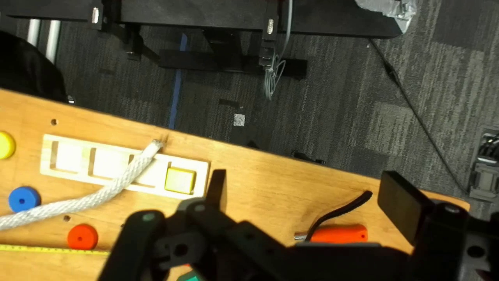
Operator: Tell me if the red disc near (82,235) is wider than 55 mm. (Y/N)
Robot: N
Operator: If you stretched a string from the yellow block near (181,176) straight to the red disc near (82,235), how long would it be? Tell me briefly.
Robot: The distance from the yellow block near (181,176) to the red disc near (82,235) is 153 mm.
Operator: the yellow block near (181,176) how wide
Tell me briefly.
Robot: The yellow block near (181,176) is approximately 36 mm in width.
